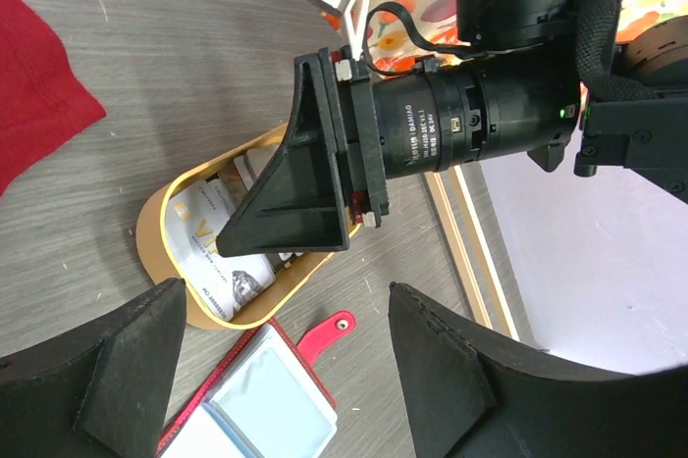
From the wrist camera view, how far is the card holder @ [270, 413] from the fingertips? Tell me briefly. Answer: My estimate: 16 centimeters.
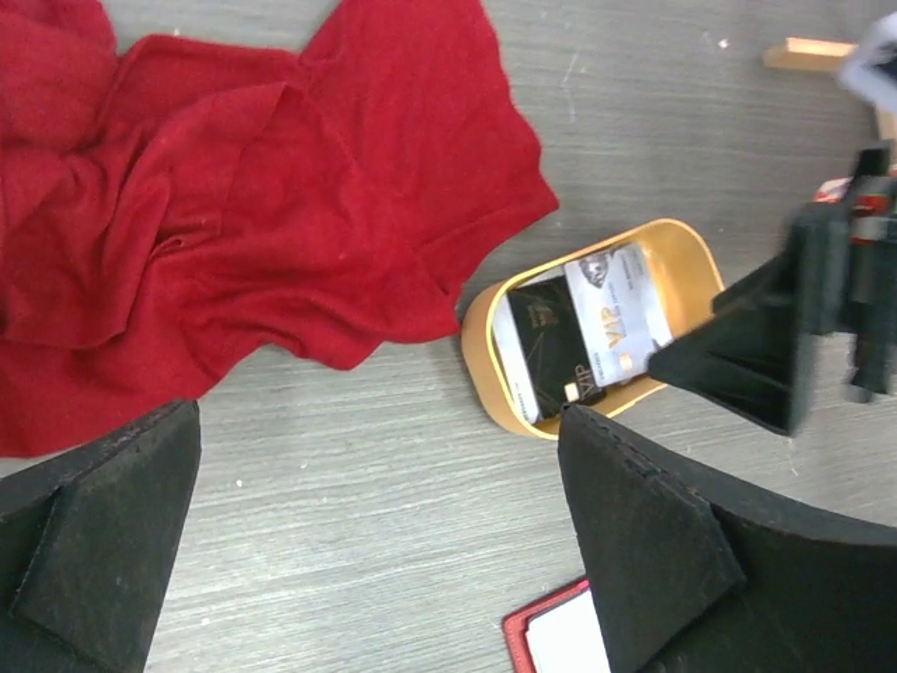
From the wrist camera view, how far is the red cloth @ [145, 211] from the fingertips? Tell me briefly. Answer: My estimate: 21 centimeters.
